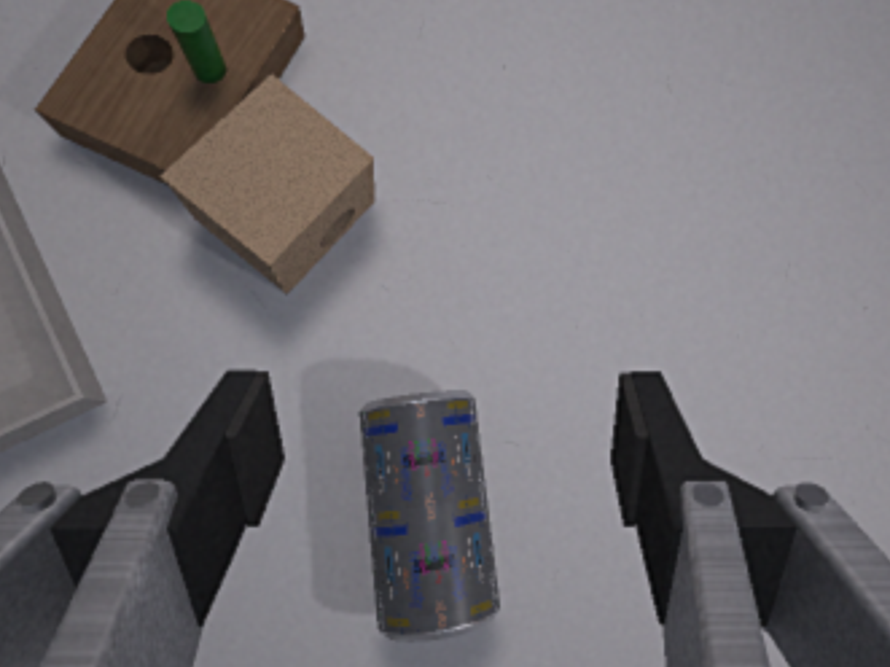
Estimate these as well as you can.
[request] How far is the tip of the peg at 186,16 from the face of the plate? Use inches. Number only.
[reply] 2
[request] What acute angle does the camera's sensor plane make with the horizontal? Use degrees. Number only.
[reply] 11
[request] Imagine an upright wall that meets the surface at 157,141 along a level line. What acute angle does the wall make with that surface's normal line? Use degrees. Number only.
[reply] 0
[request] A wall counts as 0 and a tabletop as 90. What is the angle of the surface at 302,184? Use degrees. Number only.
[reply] 90
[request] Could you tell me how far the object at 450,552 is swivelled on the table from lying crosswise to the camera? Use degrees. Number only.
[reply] 83
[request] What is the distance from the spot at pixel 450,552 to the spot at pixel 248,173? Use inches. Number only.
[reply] 9
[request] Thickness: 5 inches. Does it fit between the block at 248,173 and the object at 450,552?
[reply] no
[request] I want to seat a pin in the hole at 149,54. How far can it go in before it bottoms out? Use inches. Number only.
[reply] 1
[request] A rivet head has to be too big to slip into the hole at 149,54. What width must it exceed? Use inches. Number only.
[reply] 1
